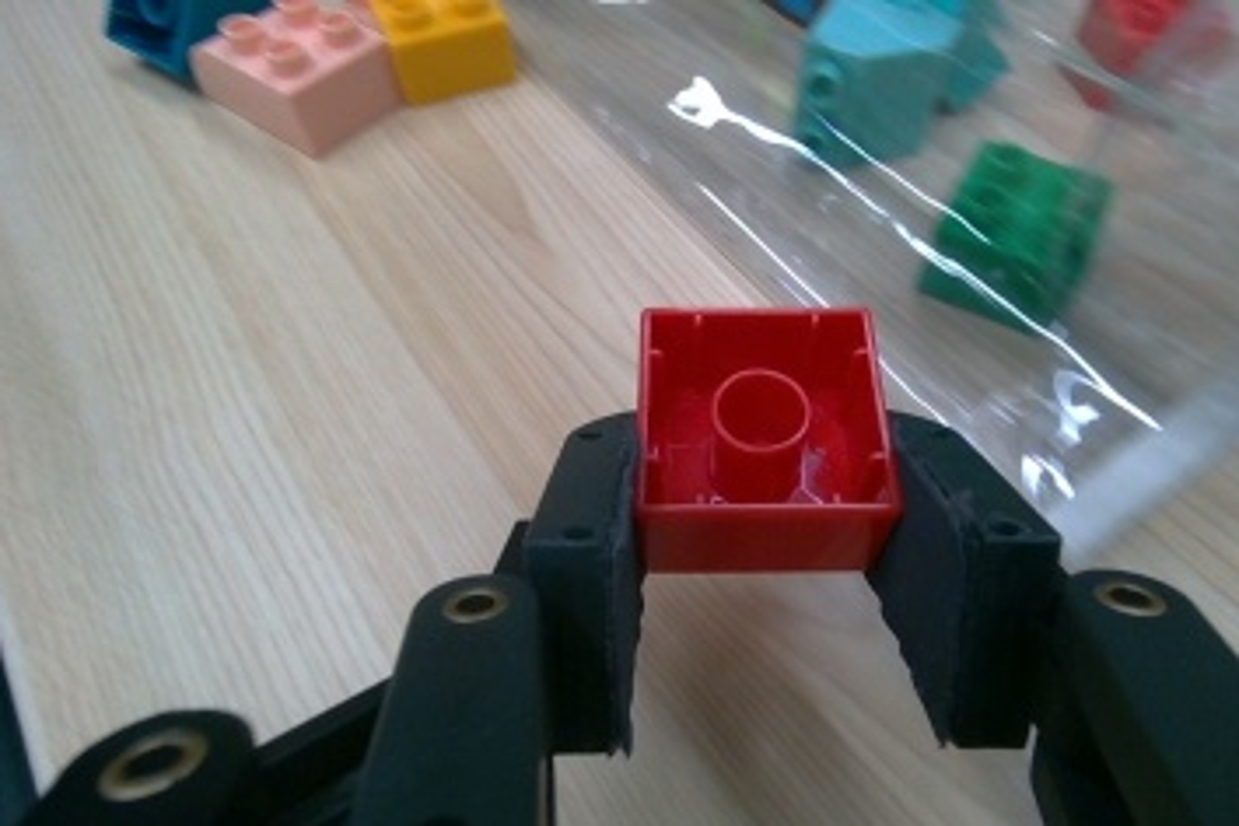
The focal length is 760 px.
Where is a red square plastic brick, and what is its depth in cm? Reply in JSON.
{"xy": [764, 481], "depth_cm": 9.3}
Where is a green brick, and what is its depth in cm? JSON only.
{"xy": [1023, 218], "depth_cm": 15.9}
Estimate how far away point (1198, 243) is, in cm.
18.5
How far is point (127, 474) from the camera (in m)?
0.146
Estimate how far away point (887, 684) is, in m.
0.127
